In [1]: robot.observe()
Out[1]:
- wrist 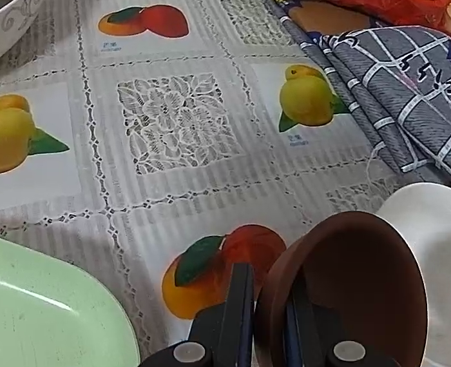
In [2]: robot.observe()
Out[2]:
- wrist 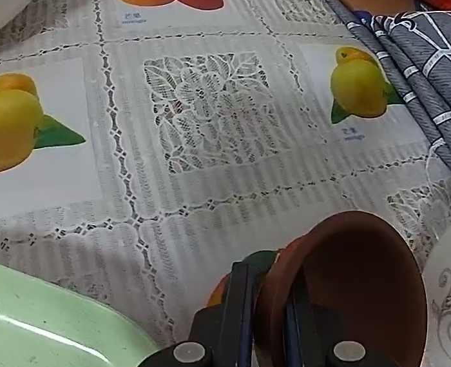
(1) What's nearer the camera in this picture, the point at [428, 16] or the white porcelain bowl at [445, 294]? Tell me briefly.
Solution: The white porcelain bowl at [445, 294] sits closer.
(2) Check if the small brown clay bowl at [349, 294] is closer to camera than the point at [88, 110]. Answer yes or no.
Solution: yes
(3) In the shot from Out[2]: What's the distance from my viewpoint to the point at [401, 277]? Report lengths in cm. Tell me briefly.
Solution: I'd say 12.0 centimeters.
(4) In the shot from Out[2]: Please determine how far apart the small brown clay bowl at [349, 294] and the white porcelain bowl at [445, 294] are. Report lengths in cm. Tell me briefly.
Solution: They're about 6.8 centimeters apart.
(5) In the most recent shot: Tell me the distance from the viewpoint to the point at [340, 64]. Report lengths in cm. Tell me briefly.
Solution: It's 27.6 centimeters away.
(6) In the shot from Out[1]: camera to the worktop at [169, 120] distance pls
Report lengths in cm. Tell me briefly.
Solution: It's 28.4 centimeters away.
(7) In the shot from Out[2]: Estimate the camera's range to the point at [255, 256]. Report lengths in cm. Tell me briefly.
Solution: The camera is 19.4 centimeters from the point at [255, 256].
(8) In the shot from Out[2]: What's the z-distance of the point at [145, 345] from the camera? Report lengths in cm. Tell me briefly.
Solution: Close to 13.4 centimeters.
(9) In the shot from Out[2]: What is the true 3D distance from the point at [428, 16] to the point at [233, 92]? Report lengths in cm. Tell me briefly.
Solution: Roughly 18.6 centimeters.
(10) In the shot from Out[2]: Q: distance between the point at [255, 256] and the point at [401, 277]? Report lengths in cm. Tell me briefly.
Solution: Somewhere around 8.5 centimeters.
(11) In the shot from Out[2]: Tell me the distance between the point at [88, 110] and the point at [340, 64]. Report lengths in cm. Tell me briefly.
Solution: Best guess: 18.0 centimeters.
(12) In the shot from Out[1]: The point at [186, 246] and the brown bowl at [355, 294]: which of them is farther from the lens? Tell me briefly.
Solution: The point at [186, 246] lies farther out.
